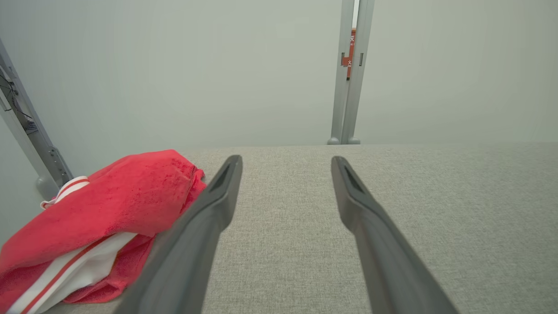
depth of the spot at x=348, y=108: 68.8 cm
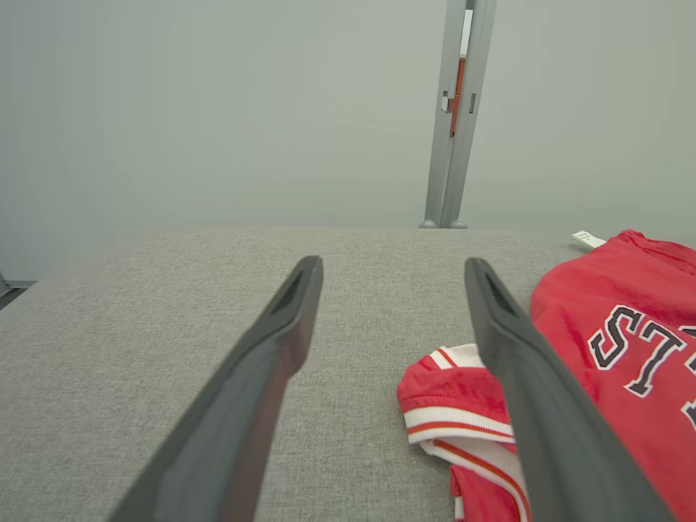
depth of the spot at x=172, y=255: 39.2 cm
